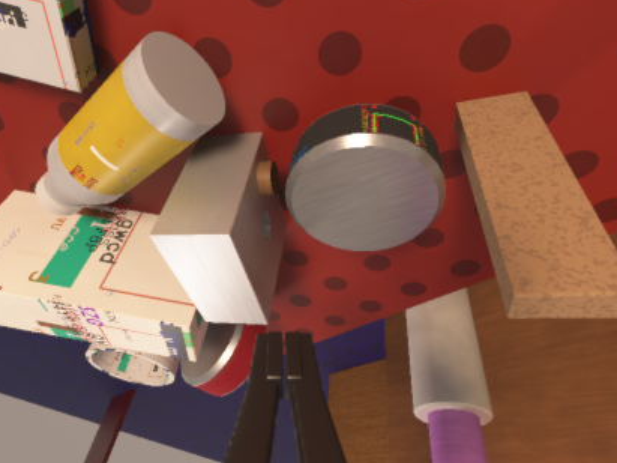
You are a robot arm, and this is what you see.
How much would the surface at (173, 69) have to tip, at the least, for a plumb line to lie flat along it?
approximately 0°
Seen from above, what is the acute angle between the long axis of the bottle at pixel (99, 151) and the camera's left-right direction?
approximately 37°
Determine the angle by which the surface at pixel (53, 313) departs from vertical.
approximately 90°
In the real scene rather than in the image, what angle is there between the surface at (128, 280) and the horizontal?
approximately 90°
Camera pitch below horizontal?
approximately 42°
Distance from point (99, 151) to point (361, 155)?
approximately 0.128 m
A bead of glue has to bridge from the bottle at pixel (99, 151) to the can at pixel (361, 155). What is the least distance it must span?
approximately 0.043 m
